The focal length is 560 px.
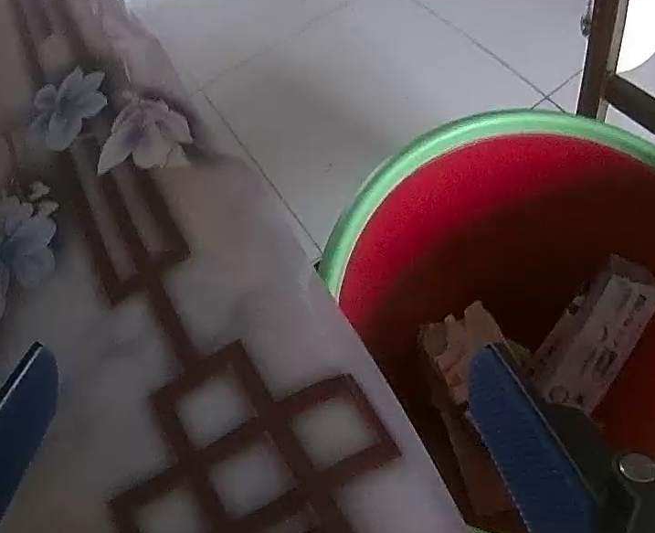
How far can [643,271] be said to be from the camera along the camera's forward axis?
1.090 feet

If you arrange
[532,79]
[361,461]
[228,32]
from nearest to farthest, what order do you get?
1. [361,461]
2. [532,79]
3. [228,32]

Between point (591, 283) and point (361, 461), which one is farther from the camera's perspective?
point (591, 283)

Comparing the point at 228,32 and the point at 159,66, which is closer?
the point at 159,66

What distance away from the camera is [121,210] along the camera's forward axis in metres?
0.25

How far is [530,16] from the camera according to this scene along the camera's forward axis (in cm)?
126.5

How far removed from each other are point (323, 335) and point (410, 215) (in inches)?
5.52

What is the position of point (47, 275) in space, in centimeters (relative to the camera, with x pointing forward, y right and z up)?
(24.0, -13.0, -0.7)

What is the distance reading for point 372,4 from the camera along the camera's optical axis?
1.40m

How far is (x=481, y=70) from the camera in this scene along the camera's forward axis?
122.1 cm

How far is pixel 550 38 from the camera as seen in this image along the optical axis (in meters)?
1.22

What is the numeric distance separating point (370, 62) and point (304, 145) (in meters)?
0.28

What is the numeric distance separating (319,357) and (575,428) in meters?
0.12

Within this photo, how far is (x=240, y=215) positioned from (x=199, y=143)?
0.06 meters

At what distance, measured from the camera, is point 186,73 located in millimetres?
1439

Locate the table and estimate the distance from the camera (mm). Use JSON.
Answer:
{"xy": [116, 279], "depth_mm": 230}

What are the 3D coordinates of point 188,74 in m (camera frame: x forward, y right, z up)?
(1.437, -0.374, 0.521)

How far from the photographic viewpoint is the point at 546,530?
8.0cm
